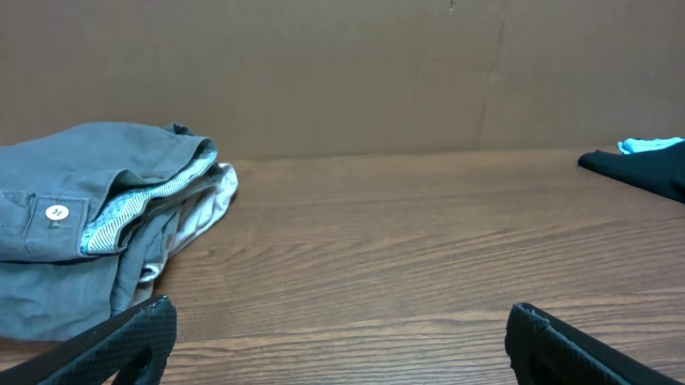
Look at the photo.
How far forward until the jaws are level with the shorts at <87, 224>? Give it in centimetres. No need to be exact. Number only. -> 17
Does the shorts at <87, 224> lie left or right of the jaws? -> left
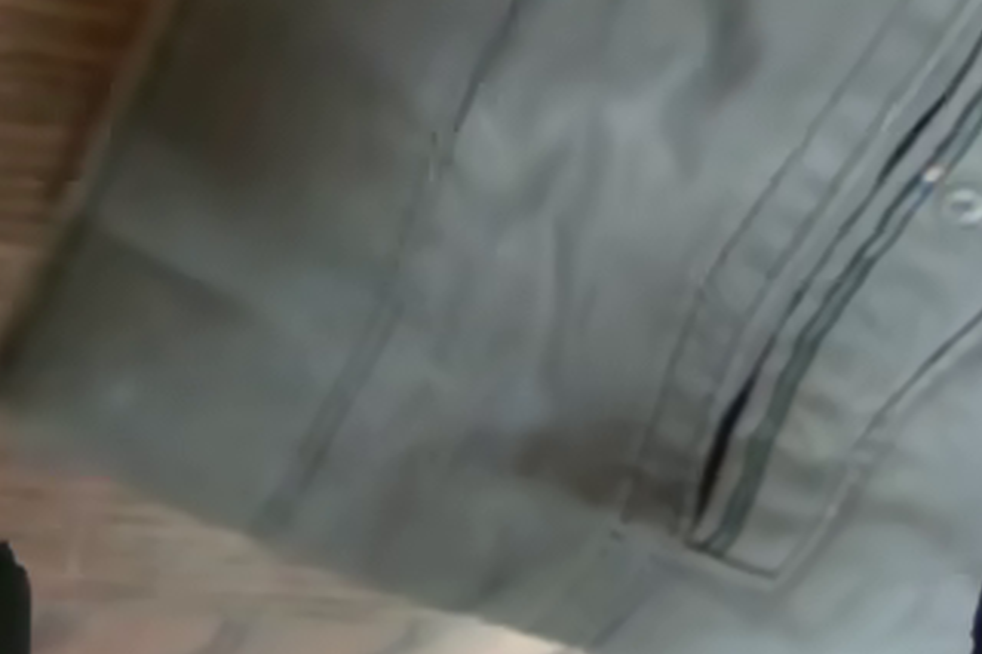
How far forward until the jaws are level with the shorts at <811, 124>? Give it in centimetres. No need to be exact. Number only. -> 7
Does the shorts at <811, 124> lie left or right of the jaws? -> right
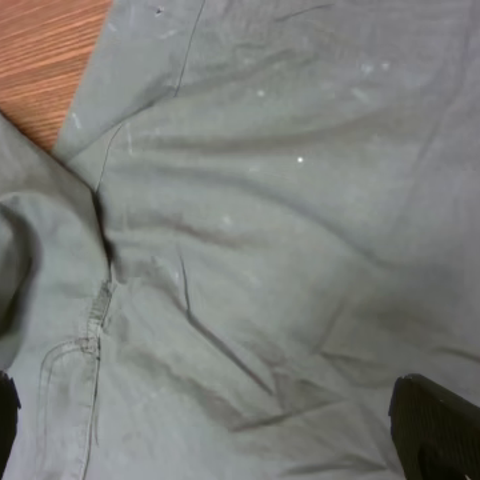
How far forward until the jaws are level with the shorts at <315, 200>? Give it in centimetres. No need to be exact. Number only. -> 17
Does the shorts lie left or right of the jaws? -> right
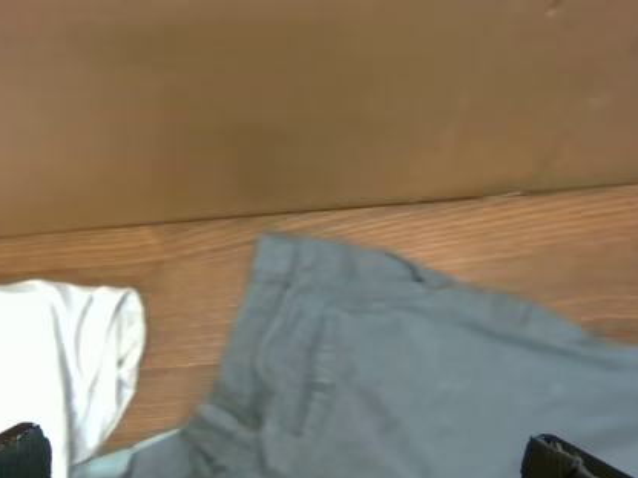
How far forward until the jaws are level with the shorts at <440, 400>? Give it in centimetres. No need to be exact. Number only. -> 31
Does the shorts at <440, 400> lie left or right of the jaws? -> right
